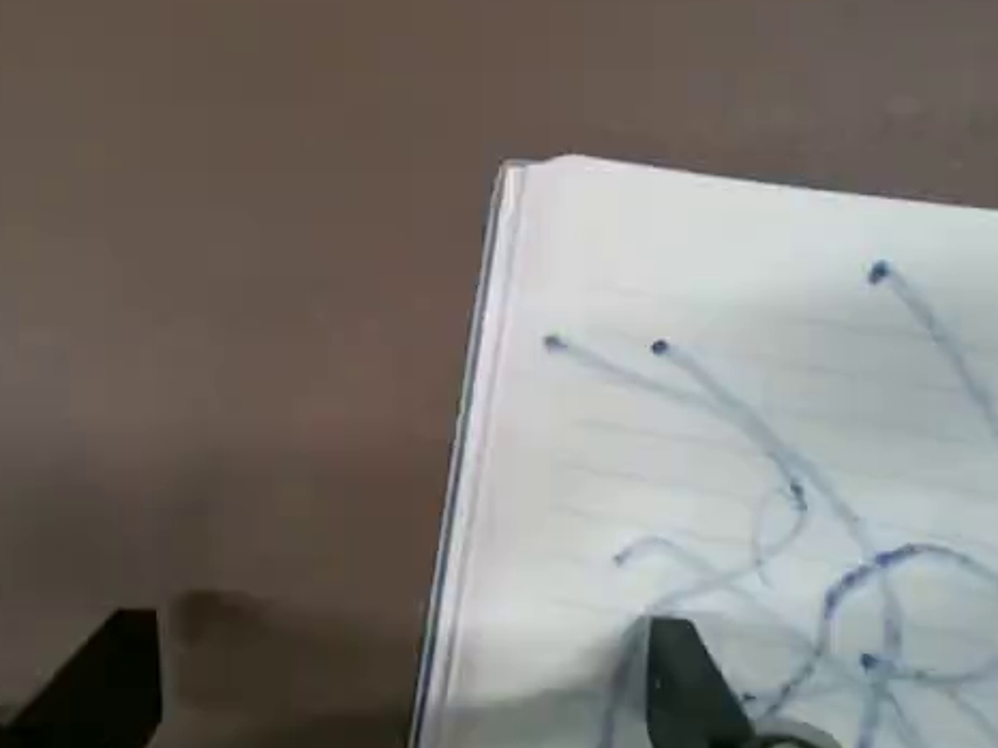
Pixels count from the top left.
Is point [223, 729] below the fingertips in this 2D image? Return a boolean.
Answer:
true
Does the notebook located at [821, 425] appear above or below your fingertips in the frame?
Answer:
above
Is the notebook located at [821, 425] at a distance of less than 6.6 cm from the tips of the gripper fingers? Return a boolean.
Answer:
false
